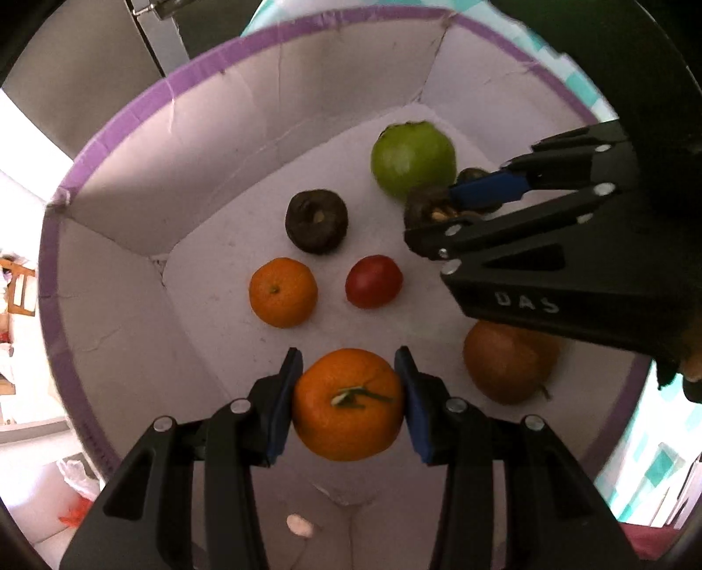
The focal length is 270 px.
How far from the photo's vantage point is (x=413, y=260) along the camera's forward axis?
0.608ft

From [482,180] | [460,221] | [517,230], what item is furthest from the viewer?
[482,180]

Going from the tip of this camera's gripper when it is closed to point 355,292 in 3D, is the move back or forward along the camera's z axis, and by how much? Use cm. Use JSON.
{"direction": "forward", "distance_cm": 2.8}

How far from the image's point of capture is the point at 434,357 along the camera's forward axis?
0.570ft

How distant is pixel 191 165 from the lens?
0.424 feet

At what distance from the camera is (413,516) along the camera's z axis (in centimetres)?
11.5

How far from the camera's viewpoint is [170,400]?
107mm

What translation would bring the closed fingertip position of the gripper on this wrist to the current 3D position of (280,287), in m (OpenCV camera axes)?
(-0.038, -0.035, 0.014)

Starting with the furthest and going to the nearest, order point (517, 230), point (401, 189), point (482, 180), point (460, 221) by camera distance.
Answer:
point (401, 189) → point (482, 180) → point (460, 221) → point (517, 230)

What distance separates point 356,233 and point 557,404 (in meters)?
0.174

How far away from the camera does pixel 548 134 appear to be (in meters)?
0.145

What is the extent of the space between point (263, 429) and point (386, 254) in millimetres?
142

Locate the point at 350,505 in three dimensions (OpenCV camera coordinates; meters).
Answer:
(0.000, 0.155, 0.148)

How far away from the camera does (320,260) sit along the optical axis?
0.181 meters

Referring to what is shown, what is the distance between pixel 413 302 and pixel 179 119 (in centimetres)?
18.2

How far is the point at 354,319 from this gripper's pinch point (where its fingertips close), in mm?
47

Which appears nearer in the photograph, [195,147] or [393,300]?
[195,147]

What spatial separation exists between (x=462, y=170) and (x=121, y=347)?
25.6cm

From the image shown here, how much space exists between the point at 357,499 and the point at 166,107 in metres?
0.265

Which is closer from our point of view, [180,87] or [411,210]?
[180,87]

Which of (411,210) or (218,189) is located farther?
(218,189)

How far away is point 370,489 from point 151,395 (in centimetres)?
15.3

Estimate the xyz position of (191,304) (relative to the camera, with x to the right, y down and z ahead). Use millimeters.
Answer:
(-113, 11, 168)

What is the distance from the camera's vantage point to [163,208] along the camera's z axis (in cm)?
13.7

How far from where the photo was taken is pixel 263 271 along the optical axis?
0.484 feet

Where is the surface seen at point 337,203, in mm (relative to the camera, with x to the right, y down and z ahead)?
(-8, -54, 164)

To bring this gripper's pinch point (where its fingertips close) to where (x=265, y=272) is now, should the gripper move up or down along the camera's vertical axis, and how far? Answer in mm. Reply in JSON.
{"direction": "up", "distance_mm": 44}
